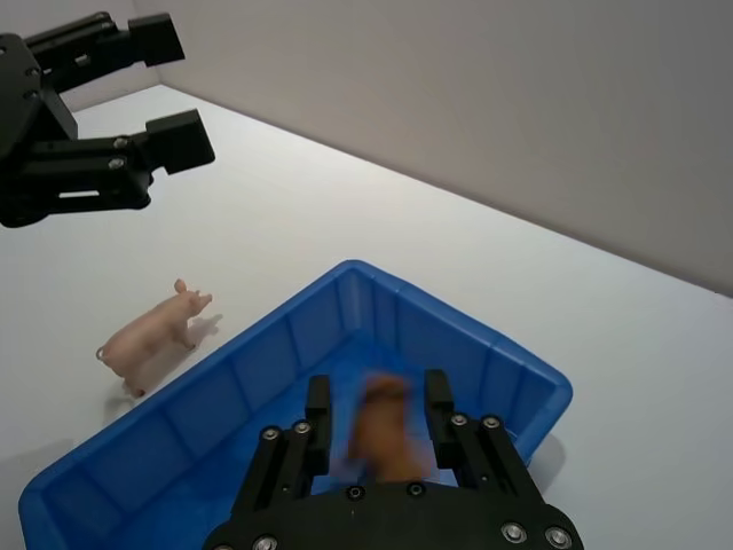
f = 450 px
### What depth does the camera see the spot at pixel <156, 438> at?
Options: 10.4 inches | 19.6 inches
10.4 inches

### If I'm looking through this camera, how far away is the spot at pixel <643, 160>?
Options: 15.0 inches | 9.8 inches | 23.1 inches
15.0 inches

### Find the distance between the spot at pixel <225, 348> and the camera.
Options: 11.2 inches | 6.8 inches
11.2 inches

